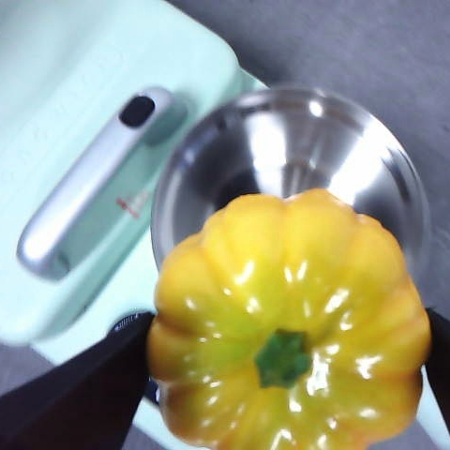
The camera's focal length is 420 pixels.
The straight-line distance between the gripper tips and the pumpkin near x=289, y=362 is 3.4 centimeters.
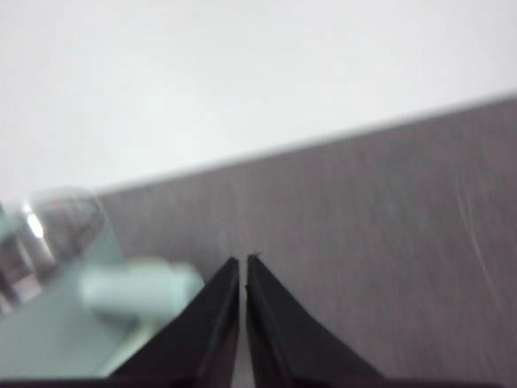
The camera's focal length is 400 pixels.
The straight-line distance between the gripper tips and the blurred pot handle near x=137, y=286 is 15.4 centimeters.
